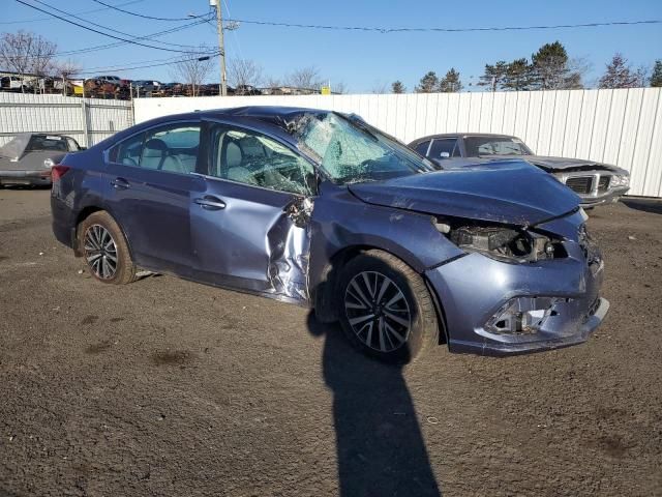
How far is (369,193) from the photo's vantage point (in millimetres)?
3297

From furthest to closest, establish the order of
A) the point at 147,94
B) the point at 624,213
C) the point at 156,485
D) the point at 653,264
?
1. the point at 147,94
2. the point at 624,213
3. the point at 653,264
4. the point at 156,485

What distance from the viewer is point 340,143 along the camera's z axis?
3.97 m

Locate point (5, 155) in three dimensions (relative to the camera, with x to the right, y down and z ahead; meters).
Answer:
(-8.02, -2.28, 12.41)

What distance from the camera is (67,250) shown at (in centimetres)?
662

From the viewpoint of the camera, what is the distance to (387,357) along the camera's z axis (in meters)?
3.30

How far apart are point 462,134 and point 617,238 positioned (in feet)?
10.8

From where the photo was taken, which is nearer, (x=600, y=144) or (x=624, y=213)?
(x=624, y=213)

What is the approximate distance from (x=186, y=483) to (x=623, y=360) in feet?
9.49

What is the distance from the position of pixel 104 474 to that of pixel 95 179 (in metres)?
3.11

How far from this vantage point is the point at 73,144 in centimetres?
1383

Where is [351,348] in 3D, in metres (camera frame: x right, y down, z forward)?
(0.14, 0.72, 3.61)

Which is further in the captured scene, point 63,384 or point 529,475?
point 63,384

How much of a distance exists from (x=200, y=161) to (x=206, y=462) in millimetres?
2397

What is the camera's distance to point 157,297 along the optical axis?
186 inches

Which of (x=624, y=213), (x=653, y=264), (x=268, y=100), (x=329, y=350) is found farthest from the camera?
(x=268, y=100)

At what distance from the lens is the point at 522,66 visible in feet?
116

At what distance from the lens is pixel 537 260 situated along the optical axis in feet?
9.48

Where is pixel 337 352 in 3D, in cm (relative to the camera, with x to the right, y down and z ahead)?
(5, 74, 357)

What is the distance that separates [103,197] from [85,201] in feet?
0.99

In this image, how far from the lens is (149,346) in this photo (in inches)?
146

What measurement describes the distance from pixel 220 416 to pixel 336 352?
3.39 feet

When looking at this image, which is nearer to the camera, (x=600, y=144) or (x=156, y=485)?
(x=156, y=485)
